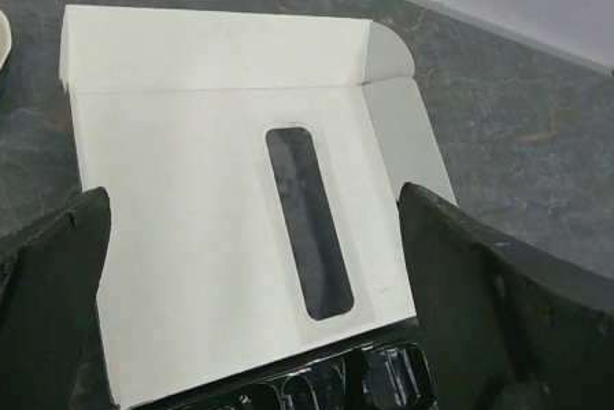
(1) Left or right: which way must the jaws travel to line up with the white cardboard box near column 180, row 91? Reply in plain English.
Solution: Left, no doubt.
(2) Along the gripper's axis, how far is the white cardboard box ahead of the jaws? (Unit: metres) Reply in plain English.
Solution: About 0.207 m, forward only.
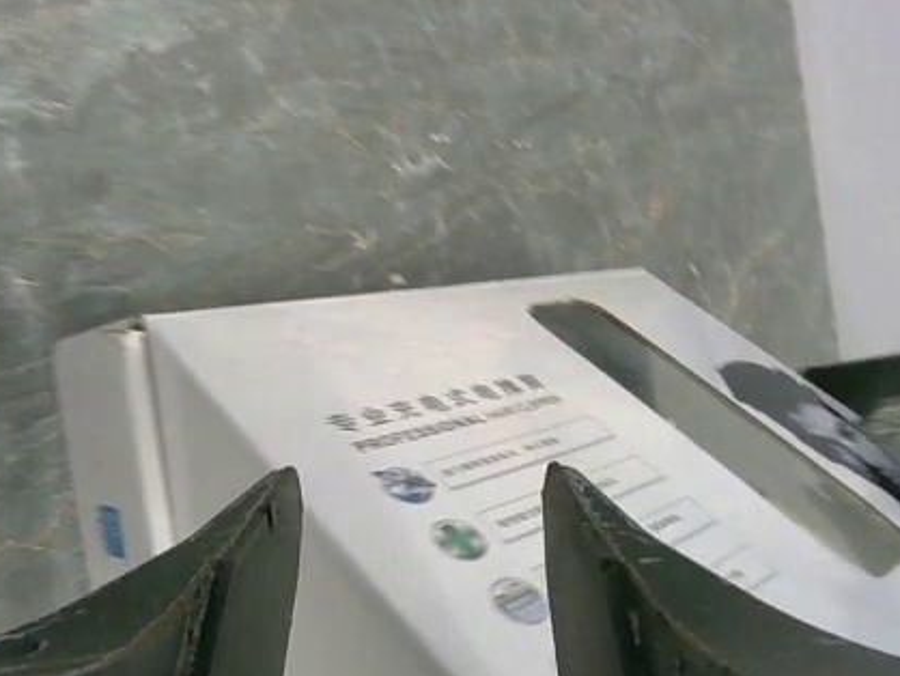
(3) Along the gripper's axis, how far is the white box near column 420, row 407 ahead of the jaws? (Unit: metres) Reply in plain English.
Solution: About 0.065 m, forward only.
